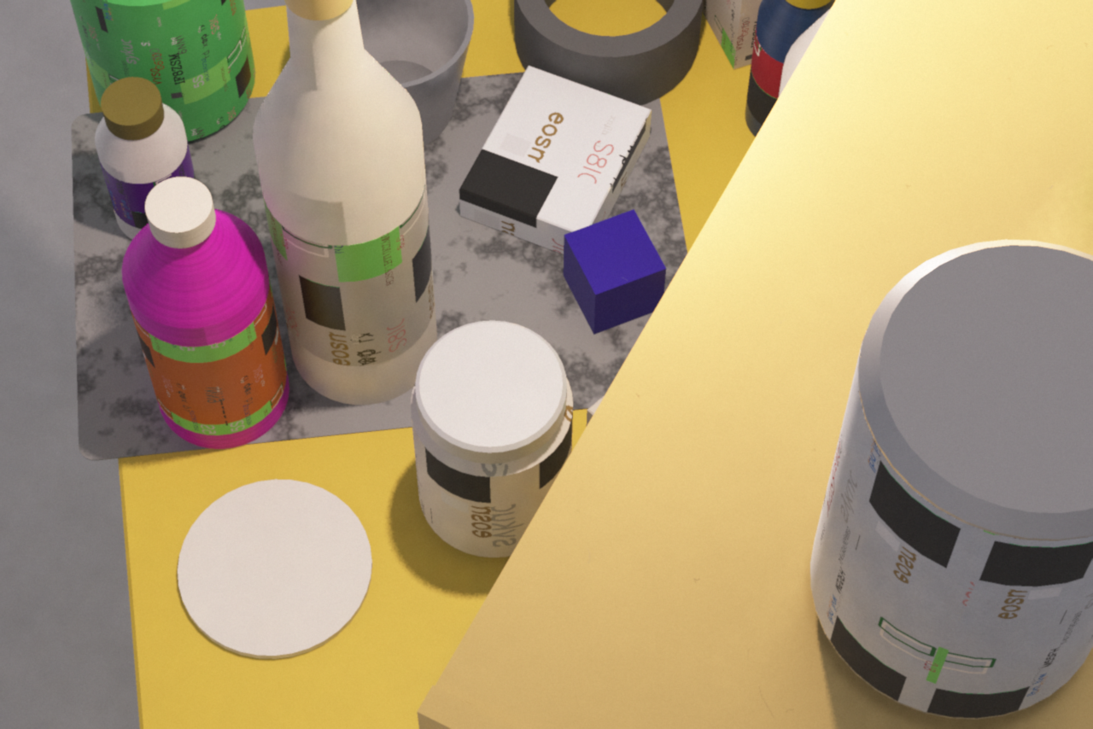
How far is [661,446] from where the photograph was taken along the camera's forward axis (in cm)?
60.8

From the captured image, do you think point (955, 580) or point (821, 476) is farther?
point (821, 476)

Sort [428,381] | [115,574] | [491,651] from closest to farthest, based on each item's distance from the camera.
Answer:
[491,651], [428,381], [115,574]

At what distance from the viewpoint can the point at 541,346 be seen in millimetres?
1067

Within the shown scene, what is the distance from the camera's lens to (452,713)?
1.869ft

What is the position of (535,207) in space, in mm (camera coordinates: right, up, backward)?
(-6, 83, -1208)

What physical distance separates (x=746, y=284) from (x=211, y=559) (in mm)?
557

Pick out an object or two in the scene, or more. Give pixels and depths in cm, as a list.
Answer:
- bottle [138,148]: 116.1 cm
- cube [613,271]: 117.2 cm

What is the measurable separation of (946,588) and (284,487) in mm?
680

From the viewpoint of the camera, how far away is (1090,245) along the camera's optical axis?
2.098 feet

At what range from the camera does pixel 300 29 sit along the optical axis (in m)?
0.954

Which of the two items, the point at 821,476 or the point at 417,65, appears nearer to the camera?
the point at 821,476

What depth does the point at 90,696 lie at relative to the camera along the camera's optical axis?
181.9 cm

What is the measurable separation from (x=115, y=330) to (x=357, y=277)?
0.615 feet

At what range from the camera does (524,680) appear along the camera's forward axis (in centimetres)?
57.4

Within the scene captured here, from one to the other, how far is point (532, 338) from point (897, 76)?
421mm

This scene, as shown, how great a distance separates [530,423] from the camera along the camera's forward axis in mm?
1046

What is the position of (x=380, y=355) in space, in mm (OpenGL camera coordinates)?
(-82, 4, -1139)
